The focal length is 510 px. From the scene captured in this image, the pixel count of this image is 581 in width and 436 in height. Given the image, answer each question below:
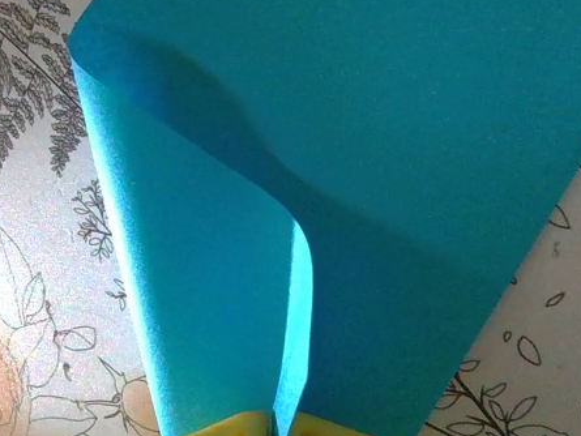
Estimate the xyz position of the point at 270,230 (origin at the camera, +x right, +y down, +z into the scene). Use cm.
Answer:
(-0.3, 0.2, 8.7)

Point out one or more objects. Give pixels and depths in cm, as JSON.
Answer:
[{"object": "sheet", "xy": [405, 124], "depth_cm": 8.3}]

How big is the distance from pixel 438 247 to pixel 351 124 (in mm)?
24

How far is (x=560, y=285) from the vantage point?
87 millimetres

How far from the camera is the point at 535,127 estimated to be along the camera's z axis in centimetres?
8.3

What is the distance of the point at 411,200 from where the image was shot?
83 mm

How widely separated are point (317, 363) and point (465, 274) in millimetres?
29

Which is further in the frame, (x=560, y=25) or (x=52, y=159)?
(x=52, y=159)

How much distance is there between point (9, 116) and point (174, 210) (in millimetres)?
62

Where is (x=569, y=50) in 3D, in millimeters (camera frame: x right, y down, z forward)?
(43, -26, 82)

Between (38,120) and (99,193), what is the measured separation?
2.5cm

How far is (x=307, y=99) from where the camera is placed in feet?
0.277

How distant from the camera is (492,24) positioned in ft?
0.271

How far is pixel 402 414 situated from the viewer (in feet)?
0.290

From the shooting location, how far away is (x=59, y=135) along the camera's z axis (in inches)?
4.59

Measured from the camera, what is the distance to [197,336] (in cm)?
9.1

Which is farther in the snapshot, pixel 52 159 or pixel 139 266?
pixel 52 159

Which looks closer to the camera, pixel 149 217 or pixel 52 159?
pixel 149 217
